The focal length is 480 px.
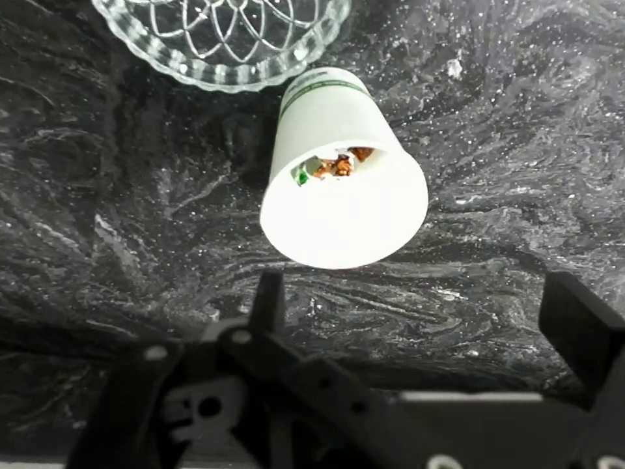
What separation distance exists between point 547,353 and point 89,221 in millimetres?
550

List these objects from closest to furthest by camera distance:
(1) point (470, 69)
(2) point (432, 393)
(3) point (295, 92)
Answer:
1. (3) point (295, 92)
2. (1) point (470, 69)
3. (2) point (432, 393)

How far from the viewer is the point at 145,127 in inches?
13.06

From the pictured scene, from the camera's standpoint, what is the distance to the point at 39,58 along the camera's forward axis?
29.3 cm

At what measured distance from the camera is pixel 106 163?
34.9cm

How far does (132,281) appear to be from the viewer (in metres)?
0.436

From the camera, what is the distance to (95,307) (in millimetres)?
457

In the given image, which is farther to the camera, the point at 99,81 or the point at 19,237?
the point at 19,237

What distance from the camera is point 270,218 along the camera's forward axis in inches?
9.95

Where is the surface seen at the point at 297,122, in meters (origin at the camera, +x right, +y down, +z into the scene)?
(-0.008, -0.062, 0.265)

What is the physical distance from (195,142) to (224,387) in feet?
0.854

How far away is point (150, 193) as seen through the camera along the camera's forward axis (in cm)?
37.1

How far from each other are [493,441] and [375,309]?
1.397 ft

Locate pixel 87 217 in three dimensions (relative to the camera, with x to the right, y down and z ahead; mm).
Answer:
(-178, -13, 381)

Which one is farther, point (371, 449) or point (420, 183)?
point (420, 183)

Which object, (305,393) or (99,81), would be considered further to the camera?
(99,81)

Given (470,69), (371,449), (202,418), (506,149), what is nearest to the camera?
(371,449)

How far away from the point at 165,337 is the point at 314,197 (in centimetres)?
27.2

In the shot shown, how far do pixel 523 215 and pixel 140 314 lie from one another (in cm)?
37.3

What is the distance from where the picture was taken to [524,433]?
0.085 metres

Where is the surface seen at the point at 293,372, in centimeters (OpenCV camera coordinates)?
(-0.4, 2.7, 9.4)

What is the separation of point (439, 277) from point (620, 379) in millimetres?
396

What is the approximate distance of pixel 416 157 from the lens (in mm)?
373
